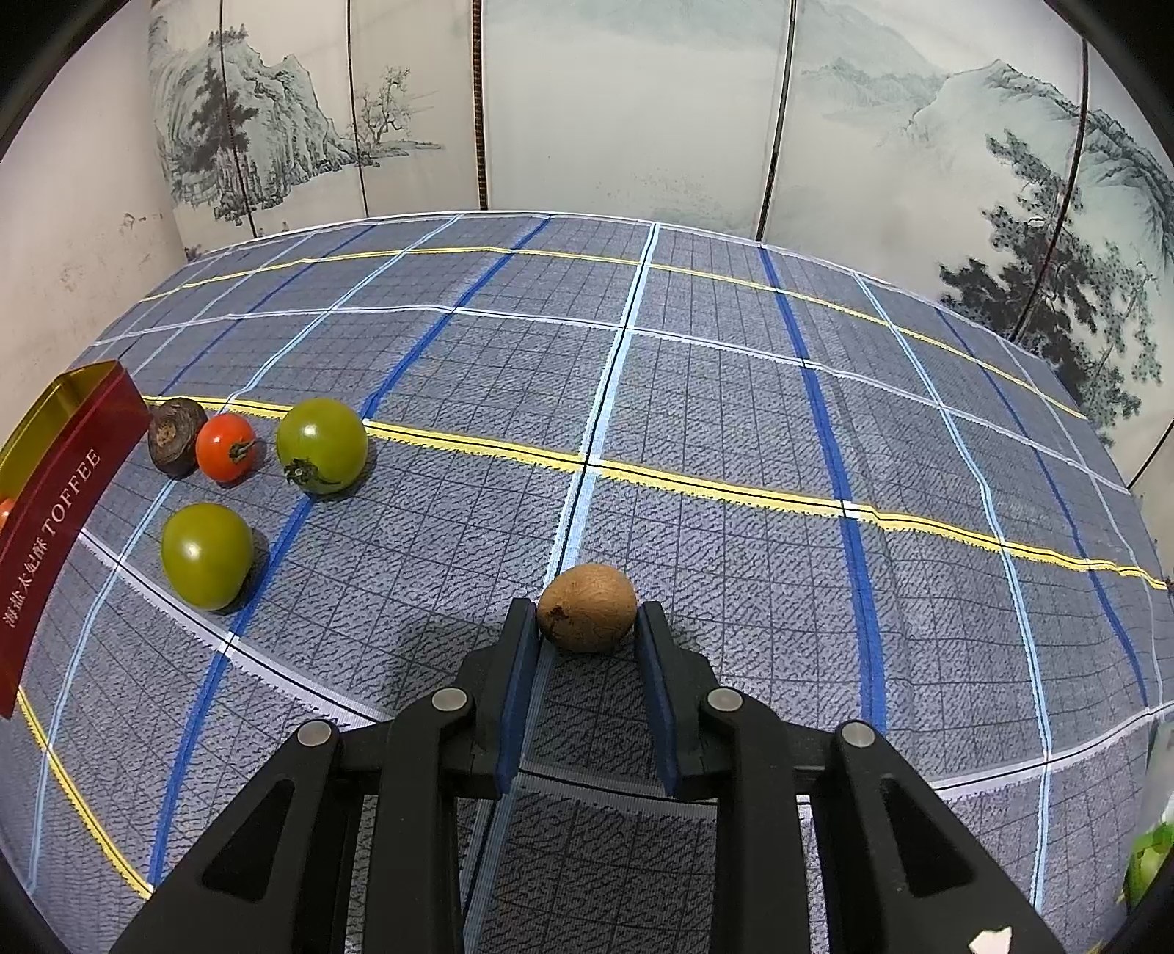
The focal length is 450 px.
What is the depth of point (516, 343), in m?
0.224
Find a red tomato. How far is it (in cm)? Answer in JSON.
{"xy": [226, 442], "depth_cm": 14.6}
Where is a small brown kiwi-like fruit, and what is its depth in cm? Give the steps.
Position in the image: (588, 604)
Opposite edges: (538, 607), (636, 607)
Size in the image = 636 − 538 = 98 px
Physical size ≈ 2.5 cm
Depth = focal length × physical size ÷ size in the image = 450 × 2.5 ÷ 98 = 11.5 cm
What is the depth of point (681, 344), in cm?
22.8
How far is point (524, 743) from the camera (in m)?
0.105
